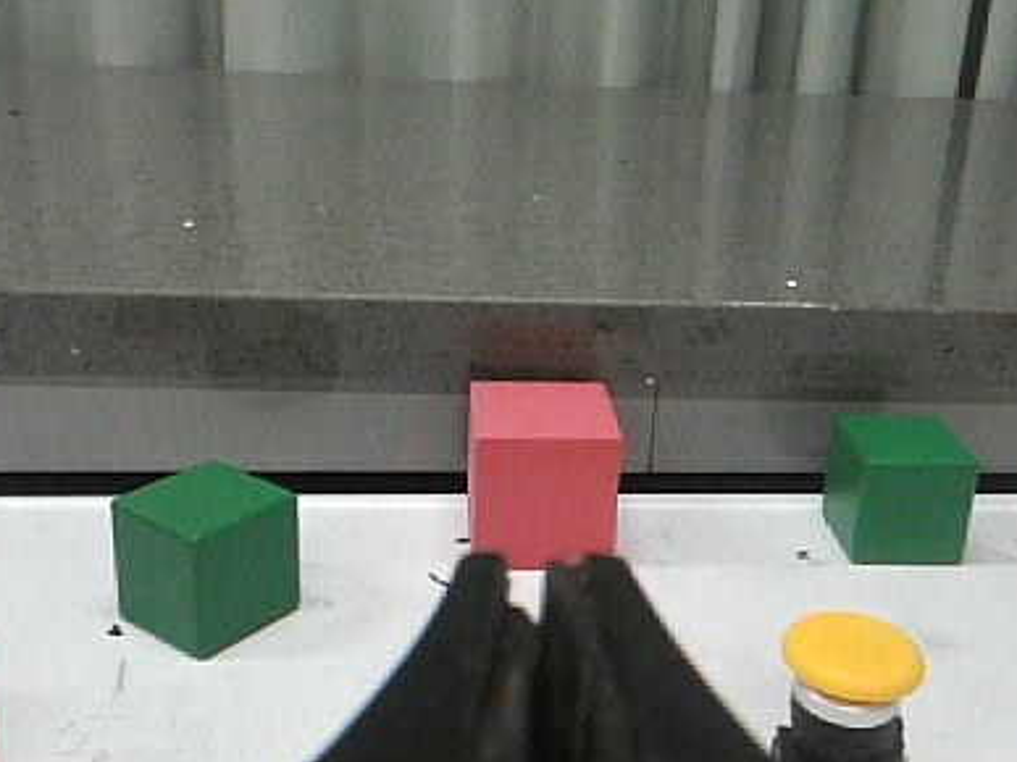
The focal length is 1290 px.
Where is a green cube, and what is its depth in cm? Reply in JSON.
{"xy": [206, 537], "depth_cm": 44.9}
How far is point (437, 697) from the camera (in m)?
0.090
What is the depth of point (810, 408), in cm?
59.9
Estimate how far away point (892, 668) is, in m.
0.345
